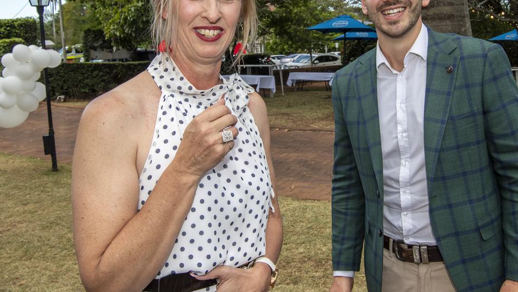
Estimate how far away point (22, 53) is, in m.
6.461
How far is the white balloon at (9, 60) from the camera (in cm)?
648.4
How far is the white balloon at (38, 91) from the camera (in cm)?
666.0
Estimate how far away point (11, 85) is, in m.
6.121
